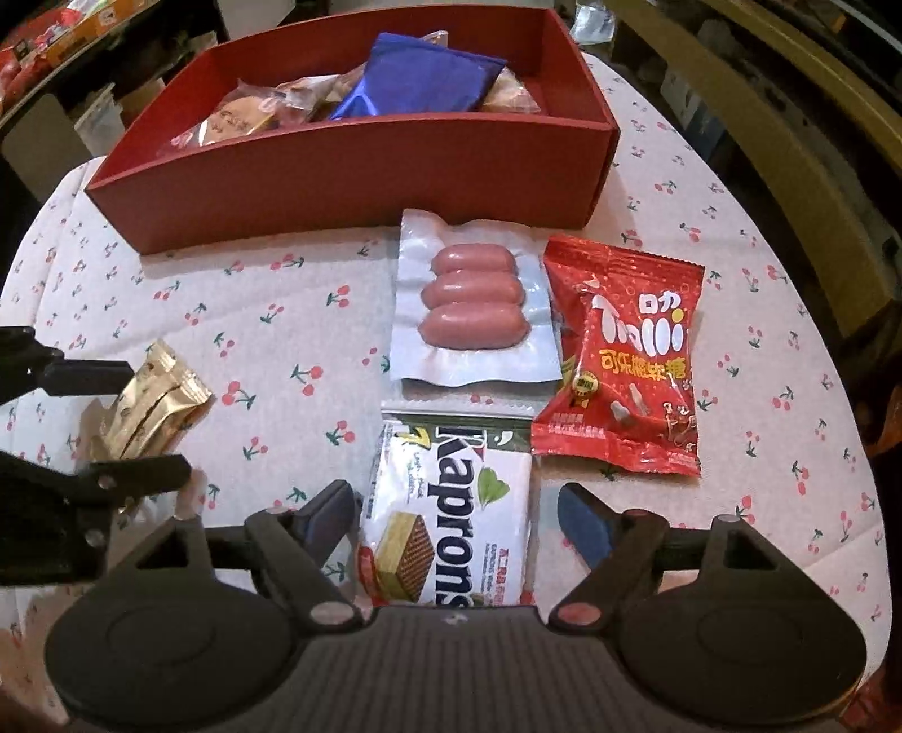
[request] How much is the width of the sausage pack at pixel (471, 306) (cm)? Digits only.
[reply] 6.8
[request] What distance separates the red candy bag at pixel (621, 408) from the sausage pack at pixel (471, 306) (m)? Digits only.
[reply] 0.074
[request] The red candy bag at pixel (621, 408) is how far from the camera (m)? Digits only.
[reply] 0.147
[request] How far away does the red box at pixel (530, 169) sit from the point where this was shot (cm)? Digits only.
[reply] 16.8
